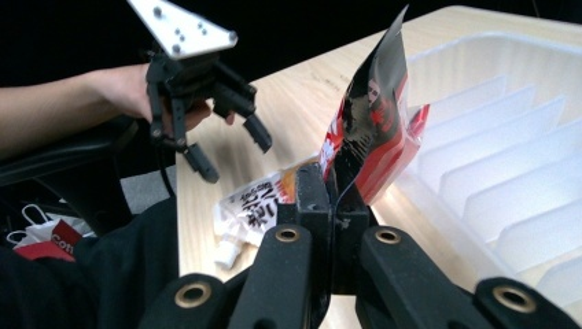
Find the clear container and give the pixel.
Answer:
[496,137]

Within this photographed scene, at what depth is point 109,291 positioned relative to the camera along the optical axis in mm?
293

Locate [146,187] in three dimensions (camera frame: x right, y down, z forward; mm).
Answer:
(-705, 106, 1456)

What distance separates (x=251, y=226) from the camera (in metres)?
0.27

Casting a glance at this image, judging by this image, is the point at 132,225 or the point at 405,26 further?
the point at 405,26

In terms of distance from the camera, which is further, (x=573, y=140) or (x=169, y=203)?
(x=169, y=203)

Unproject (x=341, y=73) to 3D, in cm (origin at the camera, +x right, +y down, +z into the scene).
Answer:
(8.5, -15.3, 49.4)

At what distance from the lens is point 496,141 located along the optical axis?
0.22 m

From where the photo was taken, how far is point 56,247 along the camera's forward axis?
39.66 inches

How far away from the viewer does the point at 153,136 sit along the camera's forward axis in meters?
0.26

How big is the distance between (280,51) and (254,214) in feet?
2.85

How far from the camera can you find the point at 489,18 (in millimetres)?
511

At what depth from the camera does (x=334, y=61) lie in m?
0.54

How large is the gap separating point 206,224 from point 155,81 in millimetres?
148

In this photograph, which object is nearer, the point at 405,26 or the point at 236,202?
the point at 236,202

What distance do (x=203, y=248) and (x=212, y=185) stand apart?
90mm

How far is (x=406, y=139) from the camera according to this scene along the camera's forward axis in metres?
0.10

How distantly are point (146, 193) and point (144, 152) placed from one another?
0.21 metres
